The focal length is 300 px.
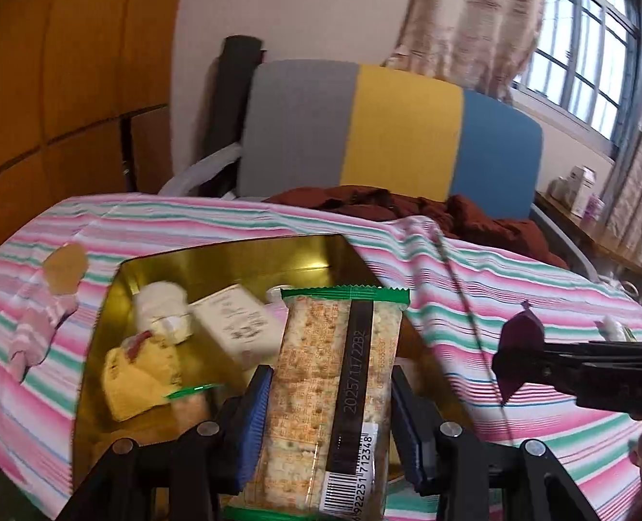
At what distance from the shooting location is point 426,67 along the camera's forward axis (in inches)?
37.38

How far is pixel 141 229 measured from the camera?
44.5 cm

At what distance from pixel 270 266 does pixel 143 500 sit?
31.6 centimetres

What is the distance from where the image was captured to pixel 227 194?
111.5cm

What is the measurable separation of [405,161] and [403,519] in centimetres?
98.2

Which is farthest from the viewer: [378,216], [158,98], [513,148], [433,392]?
[158,98]

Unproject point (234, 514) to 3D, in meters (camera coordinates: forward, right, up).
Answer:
(0.068, -0.030, -0.082)

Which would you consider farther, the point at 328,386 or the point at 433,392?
the point at 433,392

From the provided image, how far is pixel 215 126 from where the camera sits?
1.058 m

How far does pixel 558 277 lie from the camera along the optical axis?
474mm

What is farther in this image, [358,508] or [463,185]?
[463,185]

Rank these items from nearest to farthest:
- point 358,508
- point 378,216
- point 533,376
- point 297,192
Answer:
1. point 358,508
2. point 533,376
3. point 378,216
4. point 297,192

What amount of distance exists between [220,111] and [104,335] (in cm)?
107.5

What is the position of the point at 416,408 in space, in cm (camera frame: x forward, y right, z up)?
(8.5, 3.2, -4.8)

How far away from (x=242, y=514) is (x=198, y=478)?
0.114 feet

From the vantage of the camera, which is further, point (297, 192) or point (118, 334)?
point (297, 192)

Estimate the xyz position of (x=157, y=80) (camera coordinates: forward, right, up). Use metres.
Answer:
(1.003, -0.729, 0.832)

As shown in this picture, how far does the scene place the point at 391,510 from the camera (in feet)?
0.488

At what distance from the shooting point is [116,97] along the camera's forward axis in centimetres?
79.5

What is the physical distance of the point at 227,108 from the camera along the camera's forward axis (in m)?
1.025

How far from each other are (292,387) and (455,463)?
0.067m

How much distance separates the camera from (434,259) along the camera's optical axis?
43.5cm

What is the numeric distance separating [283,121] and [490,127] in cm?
73.7
